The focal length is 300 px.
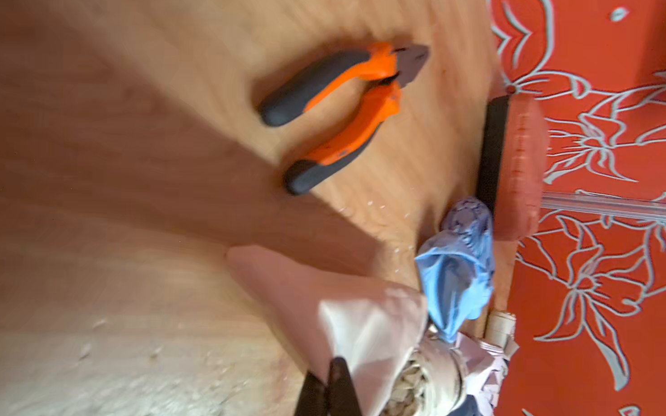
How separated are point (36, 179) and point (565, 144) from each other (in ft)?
2.701

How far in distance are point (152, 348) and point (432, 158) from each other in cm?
27.2

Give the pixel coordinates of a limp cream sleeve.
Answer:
[359,313]

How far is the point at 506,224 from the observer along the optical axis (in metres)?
0.411

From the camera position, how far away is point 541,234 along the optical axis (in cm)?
87.9

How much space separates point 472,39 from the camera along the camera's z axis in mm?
357

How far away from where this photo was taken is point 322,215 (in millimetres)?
183

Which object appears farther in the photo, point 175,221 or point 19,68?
point 175,221

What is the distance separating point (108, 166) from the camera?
0.319 feet

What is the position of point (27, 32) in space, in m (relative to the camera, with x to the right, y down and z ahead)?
(-0.082, -0.044, 0.080)

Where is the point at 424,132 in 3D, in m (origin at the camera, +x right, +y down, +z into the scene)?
(0.084, -0.066, 0.282)

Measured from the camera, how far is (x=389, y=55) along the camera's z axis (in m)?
0.185

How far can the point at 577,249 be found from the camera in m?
0.822

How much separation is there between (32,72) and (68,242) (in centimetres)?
4.6

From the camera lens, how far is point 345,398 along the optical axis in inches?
2.99

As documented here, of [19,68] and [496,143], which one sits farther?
[496,143]

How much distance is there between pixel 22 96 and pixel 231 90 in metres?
0.066

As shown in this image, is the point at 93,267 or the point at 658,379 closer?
the point at 93,267
